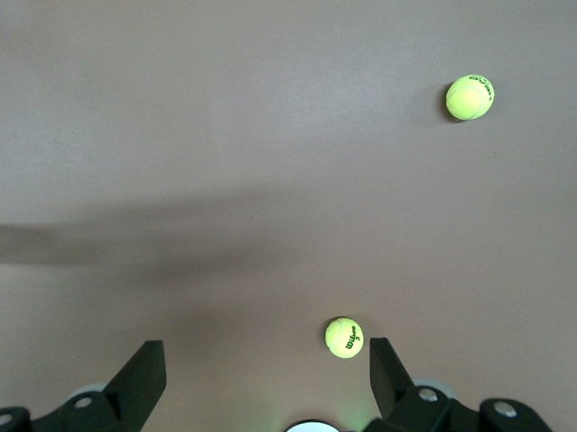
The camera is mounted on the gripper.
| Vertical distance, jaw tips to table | 18 in |
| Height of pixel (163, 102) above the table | 0 in |
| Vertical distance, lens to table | 24 in |
